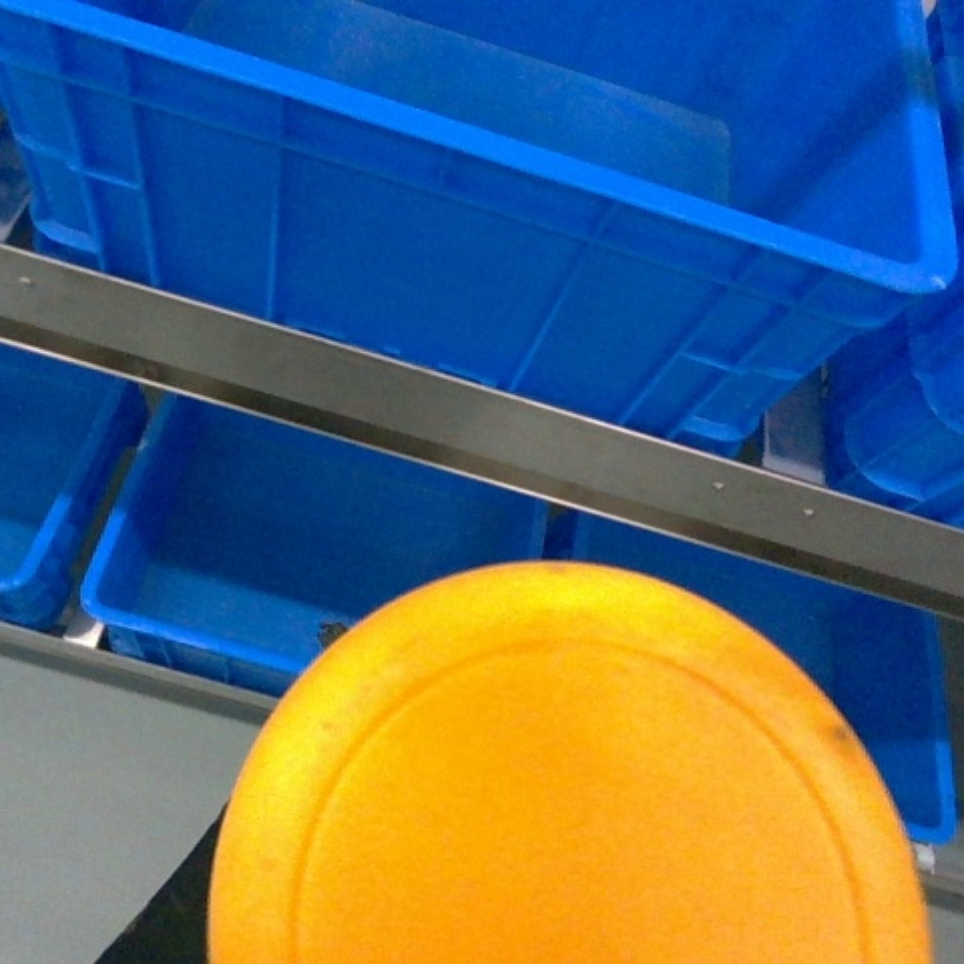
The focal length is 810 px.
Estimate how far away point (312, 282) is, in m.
0.383
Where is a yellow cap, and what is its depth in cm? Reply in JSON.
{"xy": [549, 762], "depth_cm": 8.9}
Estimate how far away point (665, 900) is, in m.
0.085
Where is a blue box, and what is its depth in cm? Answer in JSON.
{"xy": [619, 211], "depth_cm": 30.9}
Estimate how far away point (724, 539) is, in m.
0.501
